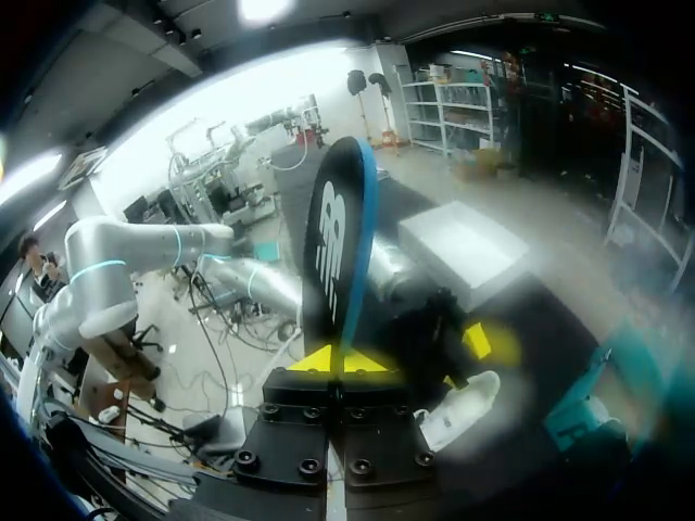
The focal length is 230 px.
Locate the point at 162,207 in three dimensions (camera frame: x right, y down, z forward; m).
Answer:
(-3.185, -0.986, 3.112)

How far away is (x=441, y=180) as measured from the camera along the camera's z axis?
9.492ft

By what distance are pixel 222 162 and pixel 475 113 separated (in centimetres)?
349.6

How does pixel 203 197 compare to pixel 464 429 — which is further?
pixel 203 197

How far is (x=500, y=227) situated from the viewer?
0.620m

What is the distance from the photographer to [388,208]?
1062mm

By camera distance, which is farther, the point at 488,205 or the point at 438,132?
the point at 438,132

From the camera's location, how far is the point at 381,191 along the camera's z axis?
1.233 m

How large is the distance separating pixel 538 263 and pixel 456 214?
4.841ft

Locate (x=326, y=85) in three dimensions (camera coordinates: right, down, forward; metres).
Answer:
(-0.272, -3.398, 3.421)

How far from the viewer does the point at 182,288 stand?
2.407 metres

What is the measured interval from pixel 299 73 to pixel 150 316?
461.8 cm

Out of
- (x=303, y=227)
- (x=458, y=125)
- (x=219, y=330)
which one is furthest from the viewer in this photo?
(x=458, y=125)

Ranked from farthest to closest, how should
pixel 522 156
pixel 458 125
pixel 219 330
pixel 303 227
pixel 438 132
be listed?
pixel 438 132 > pixel 458 125 > pixel 522 156 > pixel 219 330 > pixel 303 227

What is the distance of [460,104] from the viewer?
2.590 m

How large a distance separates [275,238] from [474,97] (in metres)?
3.482

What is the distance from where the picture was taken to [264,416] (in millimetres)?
64

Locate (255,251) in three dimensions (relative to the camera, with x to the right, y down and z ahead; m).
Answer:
(-0.873, -0.121, 2.257)

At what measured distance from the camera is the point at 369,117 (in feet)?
13.316

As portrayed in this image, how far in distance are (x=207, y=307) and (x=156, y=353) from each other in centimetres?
81.9

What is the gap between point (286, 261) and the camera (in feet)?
7.036

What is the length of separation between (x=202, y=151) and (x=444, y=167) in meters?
3.908

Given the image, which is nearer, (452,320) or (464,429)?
(452,320)
